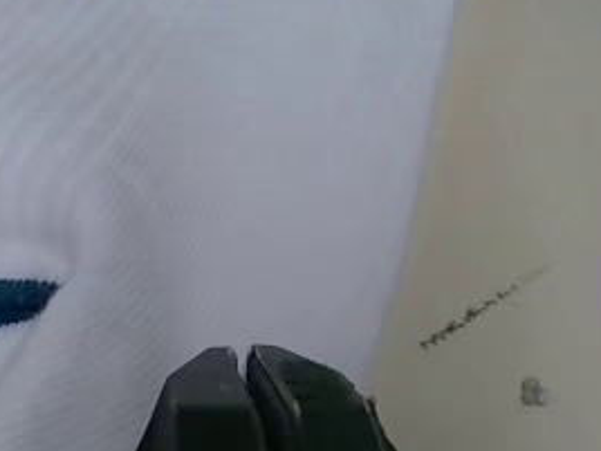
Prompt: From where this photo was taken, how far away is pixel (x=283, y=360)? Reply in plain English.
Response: Measured from the camera, pixel (x=283, y=360) is 9.2 cm away.

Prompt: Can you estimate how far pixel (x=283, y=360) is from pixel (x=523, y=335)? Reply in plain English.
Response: Measured in 3D, the distance from pixel (x=523, y=335) to pixel (x=283, y=360) is 3.4 cm.

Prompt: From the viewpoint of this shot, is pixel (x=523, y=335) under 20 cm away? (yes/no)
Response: Yes.

